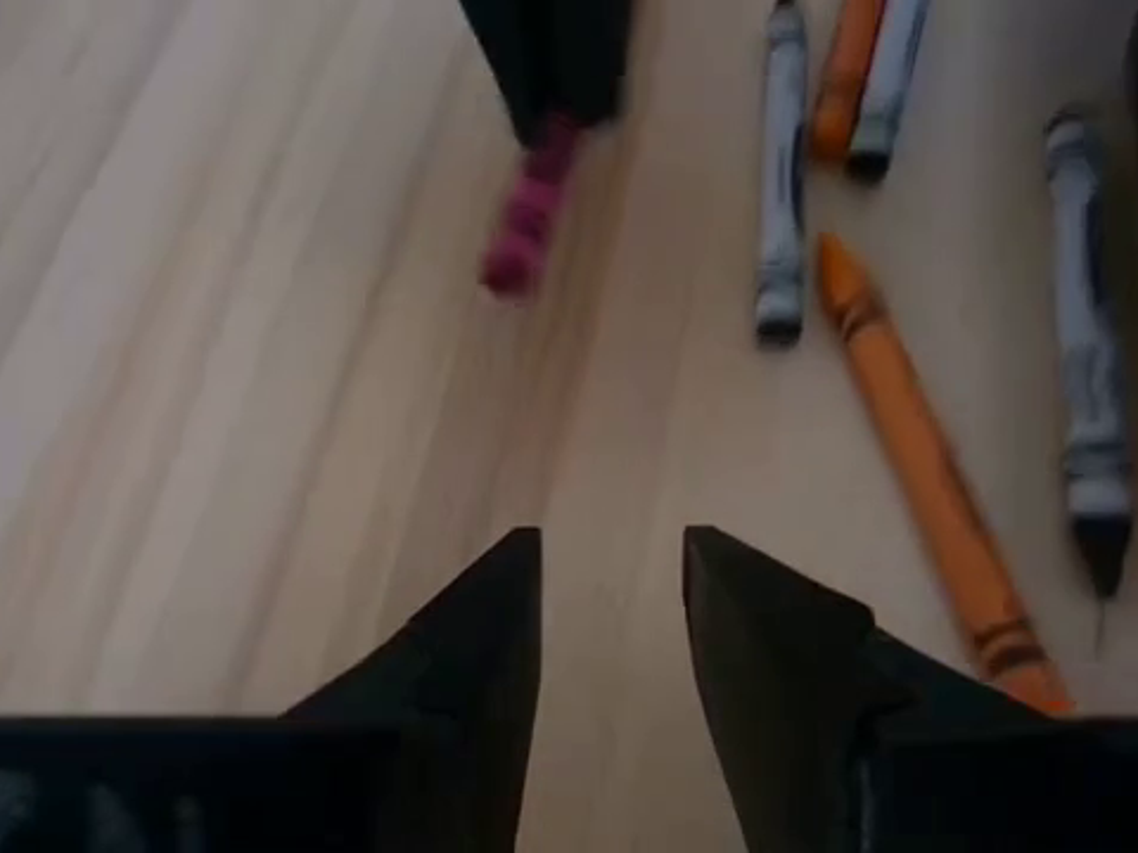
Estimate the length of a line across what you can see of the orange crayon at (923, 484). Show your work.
Real span ~ 1.0 cm
Opposite edges: (903, 495), (961, 467)
Span in pixels = sqrt((961 - 903)**2 + (495 - 467)**2) = 64 px
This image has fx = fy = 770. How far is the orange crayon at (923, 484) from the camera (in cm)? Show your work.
Distance = focal length * real span / span in pixels = 770 * 1.0 / 64 = 12.0 cm
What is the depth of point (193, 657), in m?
0.146
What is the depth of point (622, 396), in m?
0.149
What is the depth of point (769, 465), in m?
0.138
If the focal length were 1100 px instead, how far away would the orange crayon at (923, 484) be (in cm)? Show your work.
Distance = focal length * real span / span in pixels = 1100 * 1.0 / 64 = 17.2 cm
